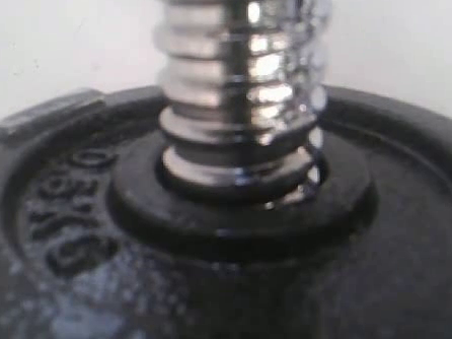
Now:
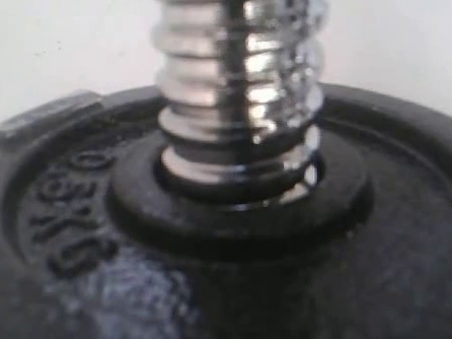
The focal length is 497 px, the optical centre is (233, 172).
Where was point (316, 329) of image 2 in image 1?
moved
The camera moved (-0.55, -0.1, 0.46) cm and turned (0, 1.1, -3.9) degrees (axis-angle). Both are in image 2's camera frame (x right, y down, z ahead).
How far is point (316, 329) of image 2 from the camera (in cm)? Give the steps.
In image 1: it moved, so can't triangulate
Estimated depth ~ 7.2 cm
